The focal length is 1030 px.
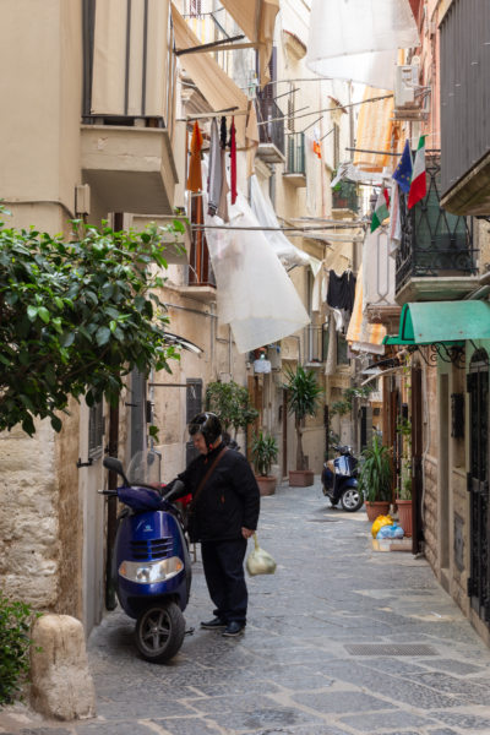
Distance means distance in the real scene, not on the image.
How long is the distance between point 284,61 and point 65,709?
2828 cm

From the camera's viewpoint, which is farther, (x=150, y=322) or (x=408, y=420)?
(x=408, y=420)

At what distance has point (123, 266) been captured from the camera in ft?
15.1

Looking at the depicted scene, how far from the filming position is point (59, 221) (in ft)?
21.6

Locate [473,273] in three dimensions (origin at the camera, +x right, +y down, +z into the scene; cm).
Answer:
(226, -93, 1020)

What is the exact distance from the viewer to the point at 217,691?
22.5ft

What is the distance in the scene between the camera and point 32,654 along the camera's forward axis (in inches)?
230

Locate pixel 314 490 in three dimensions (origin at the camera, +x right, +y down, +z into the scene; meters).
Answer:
(1.83, 3.26, 27.27)

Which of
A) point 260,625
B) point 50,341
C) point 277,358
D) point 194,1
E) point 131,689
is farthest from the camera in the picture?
point 277,358

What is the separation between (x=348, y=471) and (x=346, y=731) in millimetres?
15768

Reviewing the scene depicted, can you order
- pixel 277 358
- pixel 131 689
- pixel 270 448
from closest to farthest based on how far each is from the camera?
pixel 131 689, pixel 270 448, pixel 277 358

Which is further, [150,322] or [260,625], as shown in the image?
[260,625]

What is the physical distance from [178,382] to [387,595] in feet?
31.1

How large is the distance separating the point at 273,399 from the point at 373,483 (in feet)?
41.2

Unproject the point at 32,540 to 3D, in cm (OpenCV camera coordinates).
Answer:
(-133, 108, 645)

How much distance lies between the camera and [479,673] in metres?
7.46

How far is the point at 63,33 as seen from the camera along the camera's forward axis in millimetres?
6680

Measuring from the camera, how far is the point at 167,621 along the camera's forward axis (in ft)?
25.5

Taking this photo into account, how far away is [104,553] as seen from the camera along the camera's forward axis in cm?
973

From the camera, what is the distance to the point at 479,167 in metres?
5.63

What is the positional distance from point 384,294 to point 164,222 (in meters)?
5.73

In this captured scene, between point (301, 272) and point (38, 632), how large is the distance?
28.1 m

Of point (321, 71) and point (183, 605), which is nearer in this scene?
point (183, 605)
